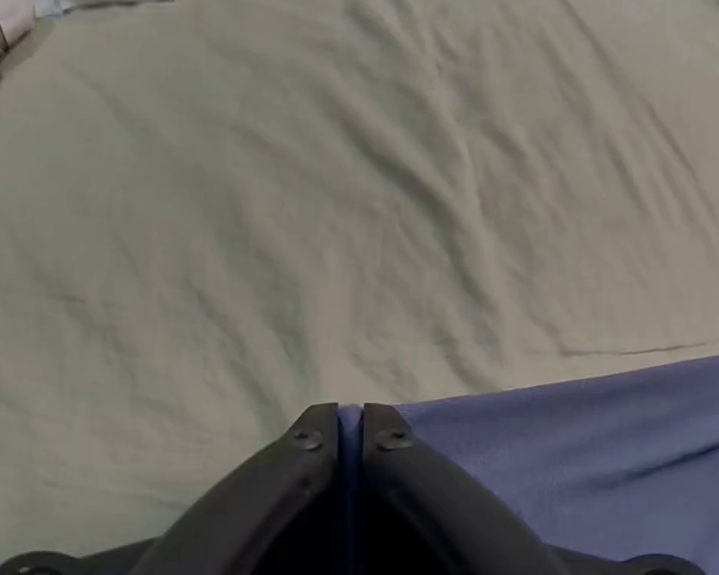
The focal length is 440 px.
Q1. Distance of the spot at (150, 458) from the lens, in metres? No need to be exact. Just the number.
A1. 0.17

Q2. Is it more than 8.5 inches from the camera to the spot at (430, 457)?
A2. No

